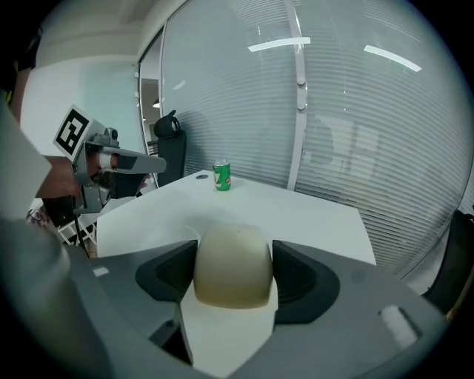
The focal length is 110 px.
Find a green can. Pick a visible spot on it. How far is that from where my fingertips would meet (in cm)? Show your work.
Where the fingertips would meet: pixel (229, 239), depth ≈ 10.7 cm
Green can: pixel (221, 166), depth ≈ 38.8 cm
Ahead = object depth − fingertip depth = 38.8 − 10.7 = 28.1 cm
Right of the fingertips ≈ -4.8 cm
Down from the fingertips ≈ -12.9 cm
Distance = √(ahead² + right² + down²) = √(28.1² + (-4.8)² + (-12.9)²) = 31.3 cm
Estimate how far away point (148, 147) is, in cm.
166.9
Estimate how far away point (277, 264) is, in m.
0.070
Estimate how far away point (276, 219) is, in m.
0.295
